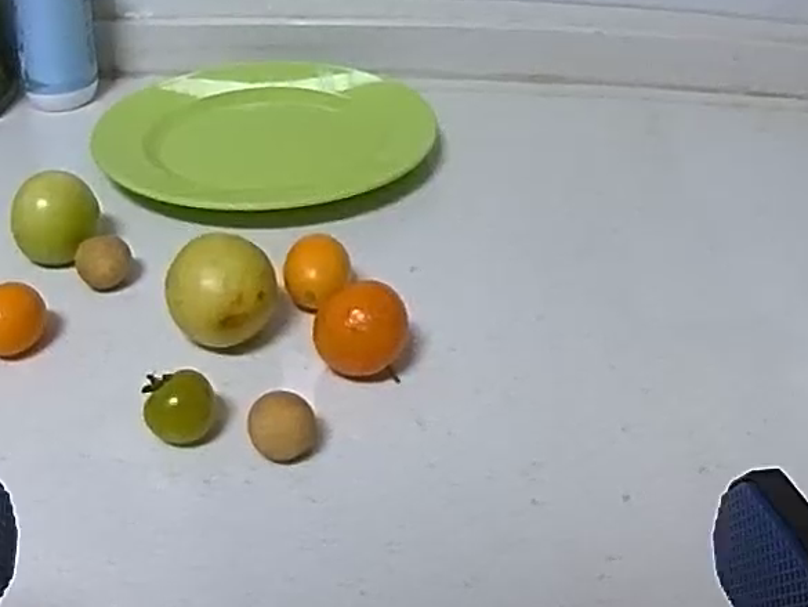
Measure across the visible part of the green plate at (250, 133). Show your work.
Physical span ≈ 22.1 cm
Opposite edges: (91, 137), (435, 137)
Span in the image = 435 - 91 = 344 px
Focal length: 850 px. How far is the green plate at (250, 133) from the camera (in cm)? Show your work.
Distance from the camera = focal length * physical span / span in the image = 850 * 22.1 / 344 = 54.6 cm
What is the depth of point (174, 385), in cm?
31.8
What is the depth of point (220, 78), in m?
0.618
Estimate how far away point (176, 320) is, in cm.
36.7
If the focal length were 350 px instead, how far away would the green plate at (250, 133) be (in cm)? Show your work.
Distance from the camera = focal length * physical span / span in the image = 350 * 22.1 / 344 = 22.5 cm
